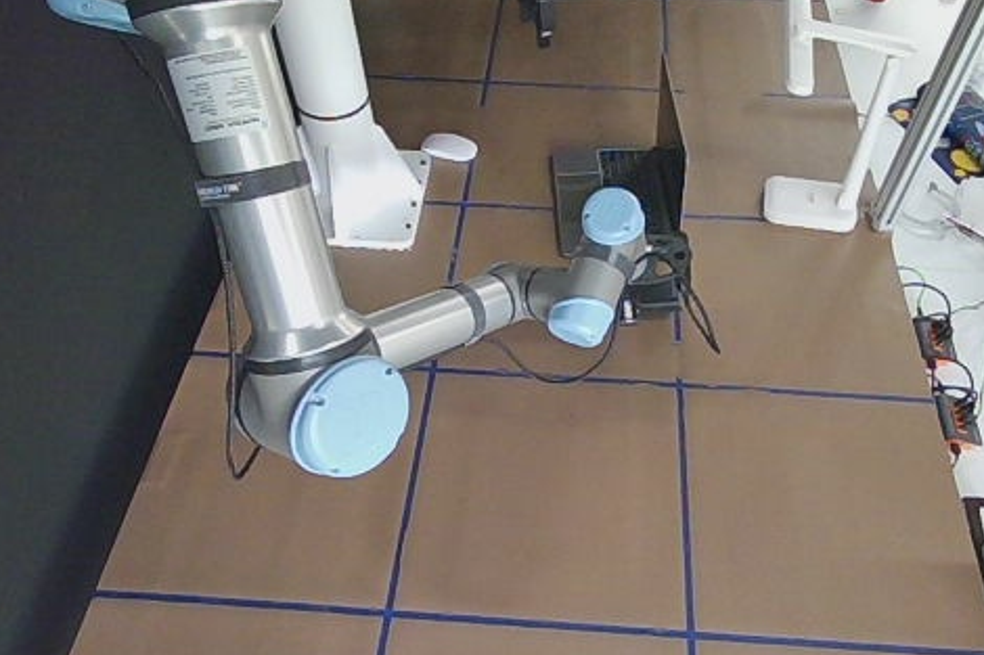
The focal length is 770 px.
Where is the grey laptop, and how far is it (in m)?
(656, 174), 1.518 m
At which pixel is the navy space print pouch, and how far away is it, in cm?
(972, 143), 172.4 cm
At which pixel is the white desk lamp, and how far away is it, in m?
(792, 204), 1.451 m
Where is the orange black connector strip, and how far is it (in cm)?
(959, 413), 128.3 cm
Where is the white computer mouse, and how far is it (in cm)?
(455, 147), 154.5 cm
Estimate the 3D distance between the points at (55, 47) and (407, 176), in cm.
59.5
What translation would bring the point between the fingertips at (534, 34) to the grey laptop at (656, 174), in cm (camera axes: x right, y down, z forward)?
23.8, 23.2, 9.3
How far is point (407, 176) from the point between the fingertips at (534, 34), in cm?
35.1
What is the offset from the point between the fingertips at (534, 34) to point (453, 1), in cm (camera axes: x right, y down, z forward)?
-20.1, -31.0, 48.2
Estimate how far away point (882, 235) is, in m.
1.421
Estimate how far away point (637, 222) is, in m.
0.964
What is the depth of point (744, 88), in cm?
170.6
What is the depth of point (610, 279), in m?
0.974
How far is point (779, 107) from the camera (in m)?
1.649
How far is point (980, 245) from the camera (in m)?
1.563
